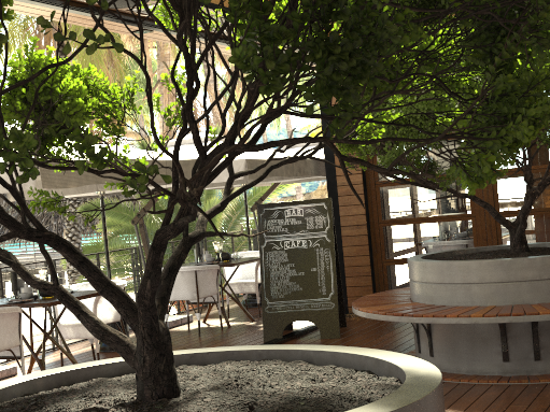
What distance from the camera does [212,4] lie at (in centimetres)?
750

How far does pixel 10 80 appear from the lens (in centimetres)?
400

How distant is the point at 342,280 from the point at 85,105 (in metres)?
7.57

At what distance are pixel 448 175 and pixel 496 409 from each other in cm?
164

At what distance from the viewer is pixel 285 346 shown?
12.3 feet

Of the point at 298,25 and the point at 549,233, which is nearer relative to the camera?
the point at 298,25

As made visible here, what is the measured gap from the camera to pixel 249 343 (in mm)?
9639

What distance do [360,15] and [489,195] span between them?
9.07 m

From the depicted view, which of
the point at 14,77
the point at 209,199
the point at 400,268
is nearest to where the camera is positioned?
the point at 14,77

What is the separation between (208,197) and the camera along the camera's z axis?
17.8 meters

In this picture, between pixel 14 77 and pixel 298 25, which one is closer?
pixel 298 25

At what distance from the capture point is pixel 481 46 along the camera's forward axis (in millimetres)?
3098

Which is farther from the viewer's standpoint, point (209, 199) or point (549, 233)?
point (209, 199)

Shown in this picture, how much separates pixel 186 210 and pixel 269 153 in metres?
8.32

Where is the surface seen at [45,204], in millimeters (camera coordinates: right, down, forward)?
(-929, -5, 3804)

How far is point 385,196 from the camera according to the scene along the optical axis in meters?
11.1

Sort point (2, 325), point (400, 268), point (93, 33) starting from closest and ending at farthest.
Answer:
1. point (93, 33)
2. point (2, 325)
3. point (400, 268)

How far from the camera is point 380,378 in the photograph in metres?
3.22

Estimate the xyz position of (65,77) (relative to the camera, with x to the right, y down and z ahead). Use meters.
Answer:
(-0.89, -0.55, 4.01)

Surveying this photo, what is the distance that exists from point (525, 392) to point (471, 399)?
0.39m

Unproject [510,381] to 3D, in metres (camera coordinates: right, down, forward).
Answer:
(1.62, 1.22, 6.82)

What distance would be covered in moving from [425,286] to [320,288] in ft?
7.74

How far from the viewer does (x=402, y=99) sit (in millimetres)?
3850
